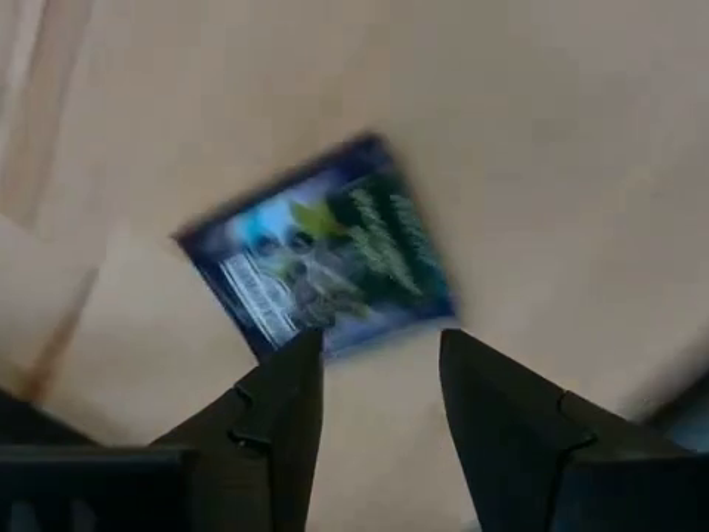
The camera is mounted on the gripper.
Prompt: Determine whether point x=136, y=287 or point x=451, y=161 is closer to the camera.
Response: point x=451, y=161

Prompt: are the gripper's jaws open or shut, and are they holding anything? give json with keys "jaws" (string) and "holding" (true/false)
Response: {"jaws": "open", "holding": false}

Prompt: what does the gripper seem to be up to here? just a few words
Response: reaching to pick up a sachet

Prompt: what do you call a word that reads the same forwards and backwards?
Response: a palindrome

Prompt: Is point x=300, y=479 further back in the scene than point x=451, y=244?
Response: No

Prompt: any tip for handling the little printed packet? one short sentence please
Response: pinch it gently by its edges so it doesn't crumple or tear.

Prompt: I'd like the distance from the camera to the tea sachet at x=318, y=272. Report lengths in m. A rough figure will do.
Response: 0.16

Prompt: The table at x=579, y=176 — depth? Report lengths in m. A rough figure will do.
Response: 0.14

